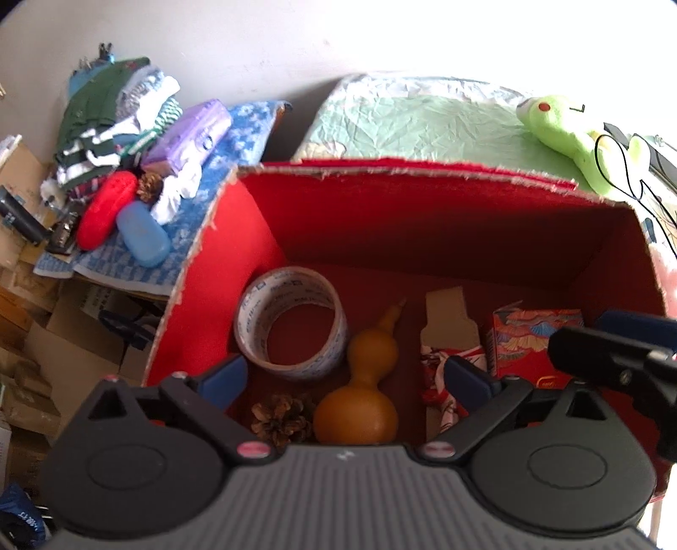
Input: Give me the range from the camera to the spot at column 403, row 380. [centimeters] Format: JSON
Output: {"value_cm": 23.9}
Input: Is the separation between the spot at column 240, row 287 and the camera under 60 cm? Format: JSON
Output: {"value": true}
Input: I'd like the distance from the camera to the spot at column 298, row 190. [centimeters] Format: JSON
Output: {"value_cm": 21.7}
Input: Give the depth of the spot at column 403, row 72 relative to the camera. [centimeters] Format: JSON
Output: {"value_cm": 48.5}
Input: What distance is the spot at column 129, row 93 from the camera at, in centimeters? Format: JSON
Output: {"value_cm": 39.2}
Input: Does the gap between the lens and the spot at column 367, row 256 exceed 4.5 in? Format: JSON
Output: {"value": true}
